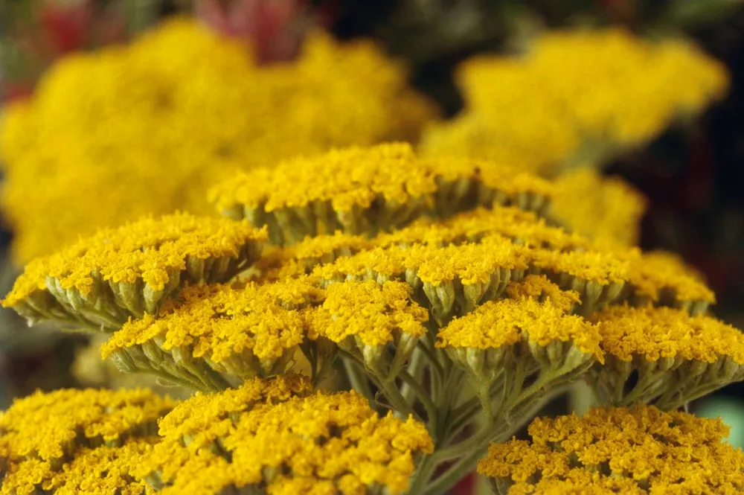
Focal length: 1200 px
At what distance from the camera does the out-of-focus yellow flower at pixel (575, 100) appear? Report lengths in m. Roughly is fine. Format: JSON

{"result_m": 0.20}

